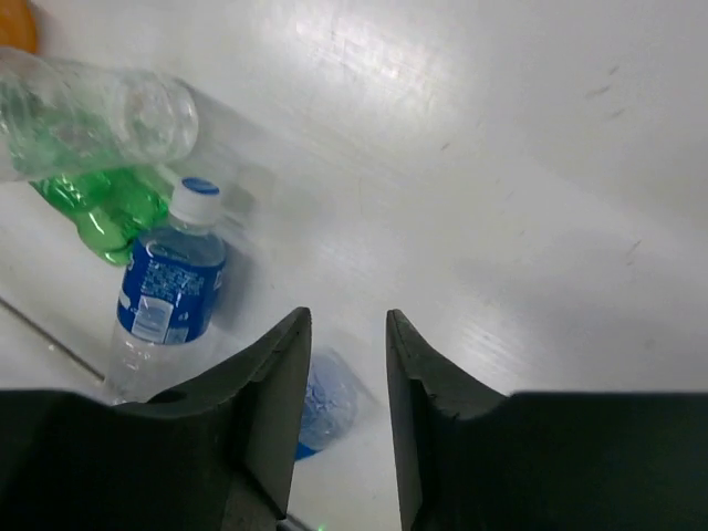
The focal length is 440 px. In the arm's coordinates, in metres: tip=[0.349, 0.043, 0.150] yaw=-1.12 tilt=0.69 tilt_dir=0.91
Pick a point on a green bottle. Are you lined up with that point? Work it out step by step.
Green bottle: at (112, 205)
Where the gripper would land if it went straight down: (430, 239)
Error right in the image ~ -0.213 m
Error up in the image ~ 0.017 m
Image right, in the arm's axes = (cos(yaw), sin(yaw)) = (cos(-1.12), sin(-1.12)) = (0.436, -0.900)
Image up, in the arm's axes = (-sin(yaw), cos(yaw)) = (0.900, 0.436)
Move = error right * image right + error up * image up = -0.213 * (0.436, -0.900) + 0.017 * (0.900, 0.436) = (-0.078, 0.199) m
New position = tip + move = (0.349, 0.043) + (-0.078, 0.199) = (0.271, 0.242) m
Length of the move = sqrt((-0.078)**2 + 0.199**2) = 0.214 m
Lined up (within 0.02 m)? 0.214 >= 0.02, so no
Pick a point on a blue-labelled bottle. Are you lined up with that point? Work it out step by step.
Blue-labelled bottle: at (168, 293)
Where the gripper would land if it went straight down: (430, 239)
Error right in the image ~ -0.165 m
Error up in the image ~ -0.039 m
Image right, in the arm's axes = (cos(yaw), sin(yaw)) = (cos(-1.12), sin(-1.12)) = (0.436, -0.900)
Image up, in the arm's axes = (-sin(yaw), cos(yaw)) = (0.900, 0.436)
Move = error right * image right + error up * image up = -0.165 * (0.436, -0.900) + (-0.039) * (0.900, 0.436) = (-0.107, 0.131) m
New position = tip + move = (0.349, 0.043) + (-0.107, 0.131) = (0.242, 0.174) m
Length of the move = sqrt((-0.107)**2 + 0.131**2) = 0.169 m
Lined up (within 0.02 m)? 0.169 >= 0.02, so no
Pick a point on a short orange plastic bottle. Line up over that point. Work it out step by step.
Short orange plastic bottle: at (23, 30)
Where the gripper would land if it went straight down: (430, 239)
Error right in the image ~ -0.317 m
Error up in the image ~ 0.141 m
Image right, in the arm's axes = (cos(yaw), sin(yaw)) = (cos(-1.12), sin(-1.12)) = (0.436, -0.900)
Image up, in the arm's axes = (-sin(yaw), cos(yaw)) = (0.900, 0.436)
Move = error right * image right + error up * image up = -0.317 * (0.436, -0.900) + 0.141 * (0.900, 0.436) = (-0.011, 0.347) m
New position = tip + move = (0.349, 0.043) + (-0.011, 0.347) = (0.338, 0.390) m
Length of the move = sqrt((-0.011)**2 + 0.347**2) = 0.347 m
Lined up before moving (within 0.02 m)? 0.347 >= 0.02, so no
